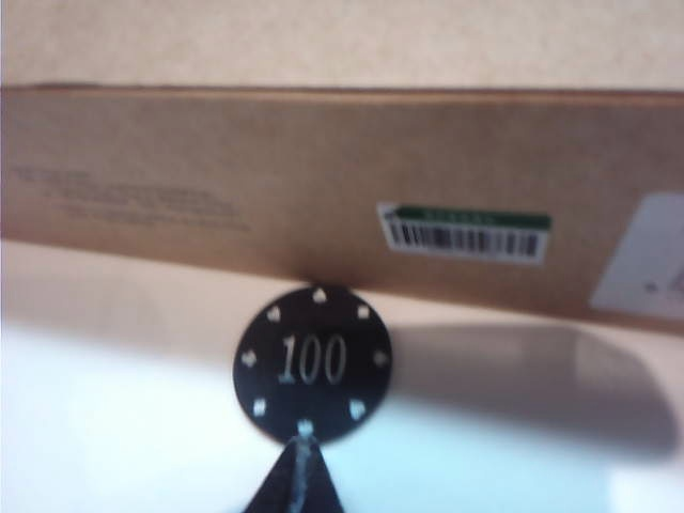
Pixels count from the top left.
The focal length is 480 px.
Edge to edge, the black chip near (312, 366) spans 38 millimetres.
